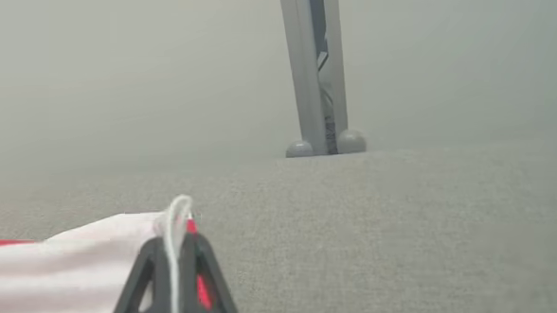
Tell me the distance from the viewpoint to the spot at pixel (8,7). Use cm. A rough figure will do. about 68 cm
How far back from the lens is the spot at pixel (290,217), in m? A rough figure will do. about 0.34 m
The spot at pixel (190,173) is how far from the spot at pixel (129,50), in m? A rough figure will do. about 0.34 m
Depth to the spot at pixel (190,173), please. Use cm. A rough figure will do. about 44 cm
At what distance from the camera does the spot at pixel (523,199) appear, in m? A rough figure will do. about 0.33 m
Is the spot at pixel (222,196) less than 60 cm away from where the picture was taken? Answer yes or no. yes
